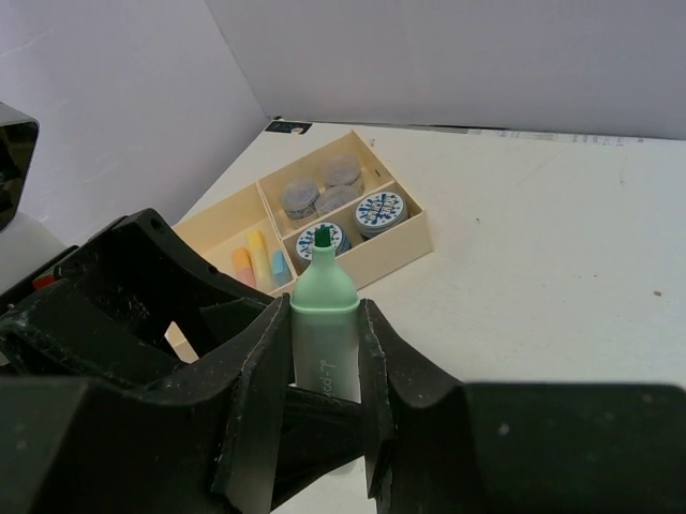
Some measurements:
the green marker aperture needed: 2.0 centimeters
depth reading for the green marker: 13.3 centimeters
